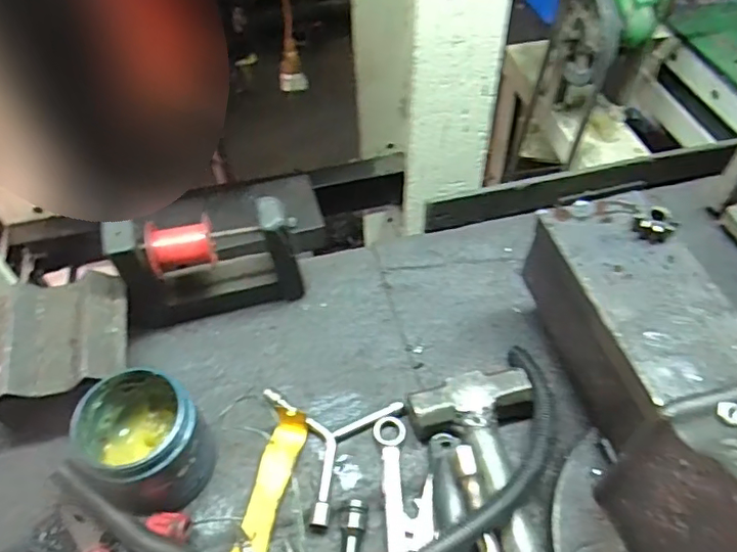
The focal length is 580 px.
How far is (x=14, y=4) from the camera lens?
31.38 inches

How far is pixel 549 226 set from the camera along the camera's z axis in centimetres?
50.1

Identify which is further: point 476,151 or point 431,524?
point 476,151

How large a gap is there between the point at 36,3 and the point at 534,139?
31.12 inches

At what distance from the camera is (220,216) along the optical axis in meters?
0.989

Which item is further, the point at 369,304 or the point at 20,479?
the point at 369,304

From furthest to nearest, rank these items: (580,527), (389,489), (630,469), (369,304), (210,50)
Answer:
(210,50) > (369,304) > (389,489) > (580,527) > (630,469)

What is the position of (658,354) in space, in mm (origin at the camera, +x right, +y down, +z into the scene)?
(209, 56, 419)

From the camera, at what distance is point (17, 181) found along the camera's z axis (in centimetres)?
100.8

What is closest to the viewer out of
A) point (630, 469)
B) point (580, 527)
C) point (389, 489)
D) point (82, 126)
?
point (630, 469)

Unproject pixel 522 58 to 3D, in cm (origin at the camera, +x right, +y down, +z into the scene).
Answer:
(28.8, -40.6, 108.6)

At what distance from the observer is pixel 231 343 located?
61.1cm

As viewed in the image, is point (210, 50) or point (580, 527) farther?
point (210, 50)

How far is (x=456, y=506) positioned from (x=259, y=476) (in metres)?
0.172

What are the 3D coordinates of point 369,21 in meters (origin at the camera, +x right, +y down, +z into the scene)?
(0.001, -0.406, 0.929)

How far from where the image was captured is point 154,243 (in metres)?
0.525

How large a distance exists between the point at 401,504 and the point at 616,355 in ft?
0.716

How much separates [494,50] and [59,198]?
2.743 ft

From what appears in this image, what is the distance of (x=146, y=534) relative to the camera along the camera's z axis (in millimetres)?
452

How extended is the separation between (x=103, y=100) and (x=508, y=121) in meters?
0.756

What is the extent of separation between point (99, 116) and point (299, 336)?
0.667m

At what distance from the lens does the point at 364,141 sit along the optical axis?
110.4 cm

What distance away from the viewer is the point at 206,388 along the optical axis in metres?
0.576
